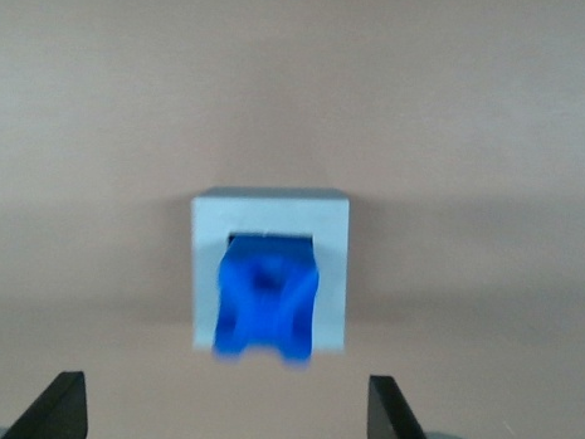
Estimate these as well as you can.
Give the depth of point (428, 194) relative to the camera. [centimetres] approx. 36.3 cm
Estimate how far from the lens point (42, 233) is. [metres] approx. 0.358 m
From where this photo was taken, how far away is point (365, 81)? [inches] approx. 13.8 in
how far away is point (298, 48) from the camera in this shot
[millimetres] approx. 345 mm
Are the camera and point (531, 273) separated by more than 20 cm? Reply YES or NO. YES
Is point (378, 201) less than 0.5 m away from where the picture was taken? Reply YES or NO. YES
